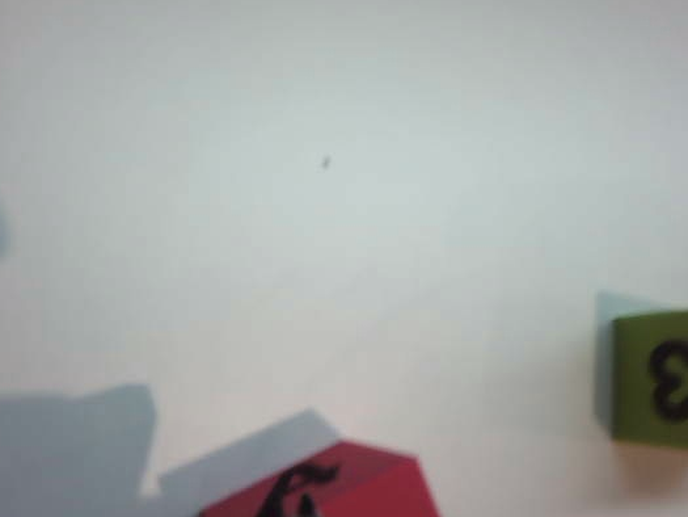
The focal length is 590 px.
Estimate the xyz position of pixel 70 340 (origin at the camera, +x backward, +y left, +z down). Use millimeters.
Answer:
(-171, 78, 24)

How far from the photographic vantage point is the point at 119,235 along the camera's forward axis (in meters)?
0.182

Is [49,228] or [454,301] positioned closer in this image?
[49,228]

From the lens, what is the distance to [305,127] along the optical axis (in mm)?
214

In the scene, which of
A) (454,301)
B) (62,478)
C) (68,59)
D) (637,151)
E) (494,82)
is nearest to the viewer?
(62,478)

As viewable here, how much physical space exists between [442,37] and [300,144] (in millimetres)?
82

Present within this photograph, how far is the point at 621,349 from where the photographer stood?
23.9 centimetres

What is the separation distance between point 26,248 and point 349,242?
0.329ft

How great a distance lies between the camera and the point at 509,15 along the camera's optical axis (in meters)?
0.262

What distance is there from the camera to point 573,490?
0.222 metres

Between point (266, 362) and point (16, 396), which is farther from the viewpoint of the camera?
point (266, 362)

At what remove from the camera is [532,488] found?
0.215 m

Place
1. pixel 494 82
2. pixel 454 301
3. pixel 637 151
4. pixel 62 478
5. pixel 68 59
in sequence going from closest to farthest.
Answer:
pixel 62 478 → pixel 68 59 → pixel 454 301 → pixel 494 82 → pixel 637 151

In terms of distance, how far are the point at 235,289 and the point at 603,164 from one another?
173 mm

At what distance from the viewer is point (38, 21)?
7.42 inches

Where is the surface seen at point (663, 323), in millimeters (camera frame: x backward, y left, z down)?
(-223, -120, 24)

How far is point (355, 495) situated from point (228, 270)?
8.5 centimetres

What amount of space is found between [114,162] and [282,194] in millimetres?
54

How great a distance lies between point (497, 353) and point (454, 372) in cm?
2.0

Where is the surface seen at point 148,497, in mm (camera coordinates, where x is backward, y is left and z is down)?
(-169, 56, 69)

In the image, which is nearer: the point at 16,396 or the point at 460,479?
the point at 16,396

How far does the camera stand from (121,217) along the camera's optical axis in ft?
0.603

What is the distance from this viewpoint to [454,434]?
0.209 metres
